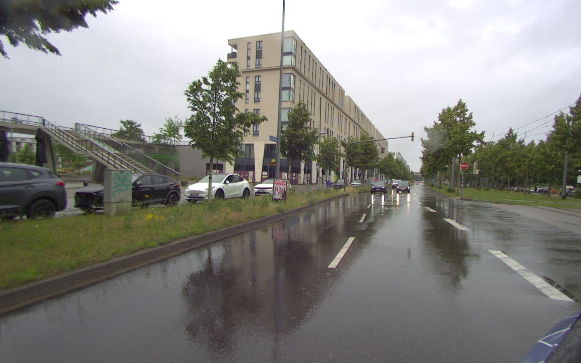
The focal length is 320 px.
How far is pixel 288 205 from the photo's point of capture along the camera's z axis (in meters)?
13.6

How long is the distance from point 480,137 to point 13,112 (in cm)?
5259

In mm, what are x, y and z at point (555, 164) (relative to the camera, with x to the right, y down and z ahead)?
(31174, -1974, 37664)

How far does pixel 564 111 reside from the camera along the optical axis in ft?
106

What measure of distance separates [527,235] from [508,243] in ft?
5.55

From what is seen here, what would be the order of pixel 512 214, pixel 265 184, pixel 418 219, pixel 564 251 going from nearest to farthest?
pixel 564 251, pixel 418 219, pixel 512 214, pixel 265 184

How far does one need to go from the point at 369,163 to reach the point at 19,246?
5382 centimetres

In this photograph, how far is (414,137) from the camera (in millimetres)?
32398

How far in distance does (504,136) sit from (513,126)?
2429 mm

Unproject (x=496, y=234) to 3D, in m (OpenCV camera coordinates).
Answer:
(5.66, 1.40, 8.80)

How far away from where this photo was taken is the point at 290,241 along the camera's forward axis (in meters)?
21.1

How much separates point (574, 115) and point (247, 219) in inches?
1401

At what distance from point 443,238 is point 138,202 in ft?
29.0

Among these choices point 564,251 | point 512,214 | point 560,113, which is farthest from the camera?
point 560,113

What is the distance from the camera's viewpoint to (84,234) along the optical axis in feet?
19.2

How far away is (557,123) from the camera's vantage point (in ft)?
105

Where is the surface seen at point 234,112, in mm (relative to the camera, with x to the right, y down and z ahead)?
(-2253, -2680, 12944)

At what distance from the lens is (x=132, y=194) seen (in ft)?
33.7

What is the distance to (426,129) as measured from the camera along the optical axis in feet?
143

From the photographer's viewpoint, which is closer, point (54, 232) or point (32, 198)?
point (54, 232)

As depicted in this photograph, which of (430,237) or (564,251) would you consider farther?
(430,237)

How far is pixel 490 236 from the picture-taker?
8.52 meters

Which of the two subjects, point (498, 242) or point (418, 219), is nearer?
point (498, 242)
